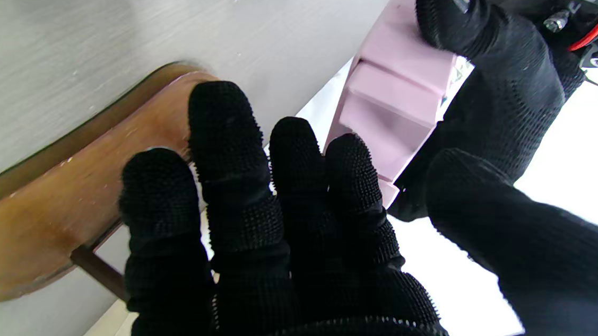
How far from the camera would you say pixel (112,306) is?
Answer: 40 cm.
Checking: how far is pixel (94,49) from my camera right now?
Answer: Maybe 17 cm.
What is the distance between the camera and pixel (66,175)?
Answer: Around 19 cm.
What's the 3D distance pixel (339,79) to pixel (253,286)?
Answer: Roughly 67 cm in a straight line.
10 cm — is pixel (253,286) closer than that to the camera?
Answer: yes
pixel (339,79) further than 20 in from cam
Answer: yes
